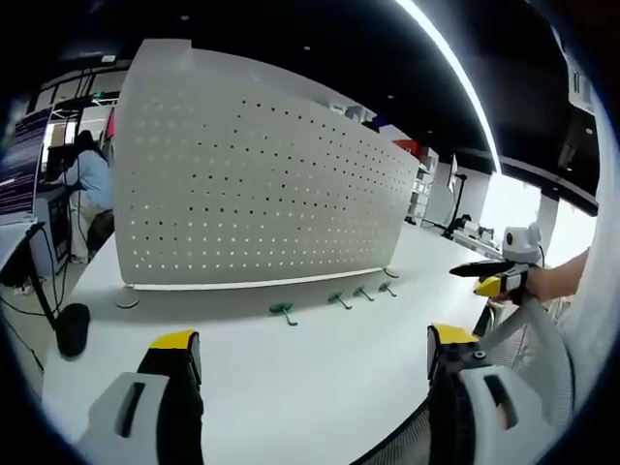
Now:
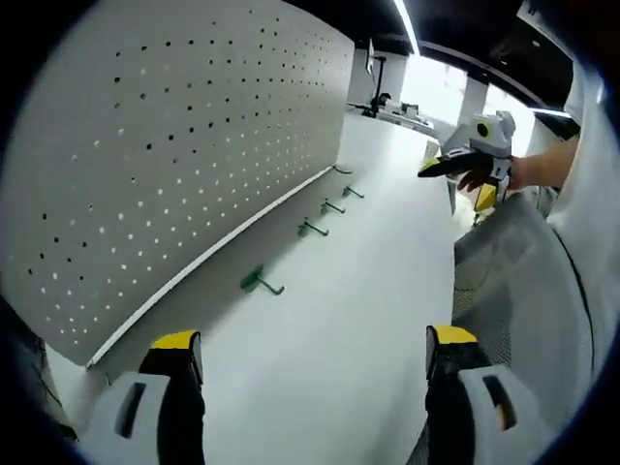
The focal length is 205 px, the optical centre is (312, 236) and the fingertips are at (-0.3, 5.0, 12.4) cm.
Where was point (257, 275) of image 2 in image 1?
[284, 309]
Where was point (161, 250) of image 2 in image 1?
[217, 261]
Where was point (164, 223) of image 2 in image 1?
[228, 246]
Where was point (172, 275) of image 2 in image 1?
[219, 282]
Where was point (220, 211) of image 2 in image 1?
[269, 261]
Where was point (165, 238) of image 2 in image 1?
[224, 255]
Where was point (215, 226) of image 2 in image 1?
[262, 269]
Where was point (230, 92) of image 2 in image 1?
[295, 181]
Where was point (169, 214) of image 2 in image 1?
[233, 242]
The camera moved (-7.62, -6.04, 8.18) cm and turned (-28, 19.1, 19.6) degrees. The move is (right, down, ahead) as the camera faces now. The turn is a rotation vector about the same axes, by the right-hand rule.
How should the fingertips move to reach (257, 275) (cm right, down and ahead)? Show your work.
Match in image 1: (284, 309)
Lens distortion: too large to triangulate
Depth by eye ≈ 25.8 cm
Right of the camera ≈ -7.2 cm
Down from the camera ≈ 5.1 cm
Offset = (right, down, depth) - fingertips = (-7.2, 5.1, 25.8) - (-0.3, 5.0, 12.4) = (-6.9, 0.1, 13.4) cm
Is that point where the fingertips would close? no
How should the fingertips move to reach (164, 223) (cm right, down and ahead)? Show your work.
Match in image 1: (228, 246)
Lens distortion: too large to triangulate
Depth by eye ≈ 18.9 cm
Right of the camera ≈ -17.0 cm
Down from the camera ≈ -1.5 cm
Offset = (right, down, depth) - fingertips = (-17.0, -1.5, 18.9) - (-0.3, 5.0, 12.4) = (-16.7, -6.5, 6.5) cm
Is that point where the fingertips would close? no
